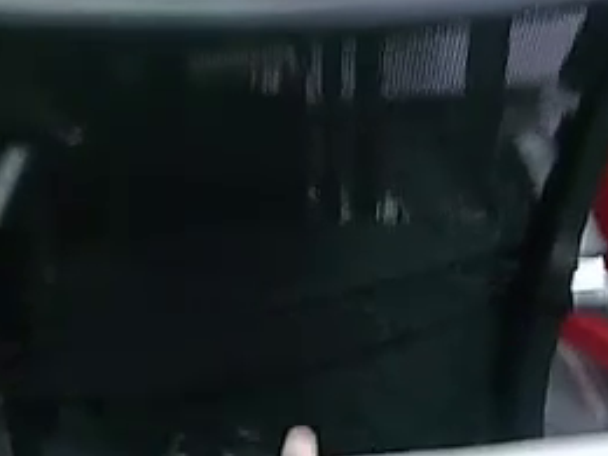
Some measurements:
Seen from the camera, the surface at (372,377) lies at a depth of 0.804m.
Looking through the camera, the surface at (125,347) is about 0.780m away.
The surface at (132,5) sits 0.585m from the camera.
